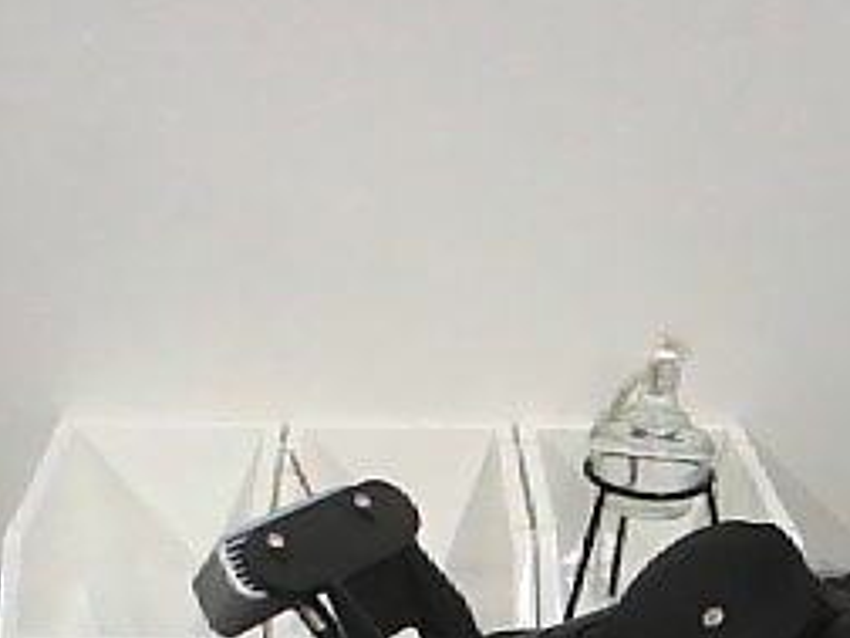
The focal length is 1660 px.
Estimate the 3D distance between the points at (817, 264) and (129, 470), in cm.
48.1
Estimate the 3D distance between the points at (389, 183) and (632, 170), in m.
0.157
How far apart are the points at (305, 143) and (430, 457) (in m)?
0.226
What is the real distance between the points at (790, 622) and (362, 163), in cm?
73.5
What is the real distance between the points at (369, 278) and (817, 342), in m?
0.303
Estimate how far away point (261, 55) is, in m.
1.040
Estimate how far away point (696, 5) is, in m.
1.027
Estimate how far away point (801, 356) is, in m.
1.111
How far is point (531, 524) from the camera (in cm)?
99.1
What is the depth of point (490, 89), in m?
1.047
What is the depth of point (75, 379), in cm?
112.8
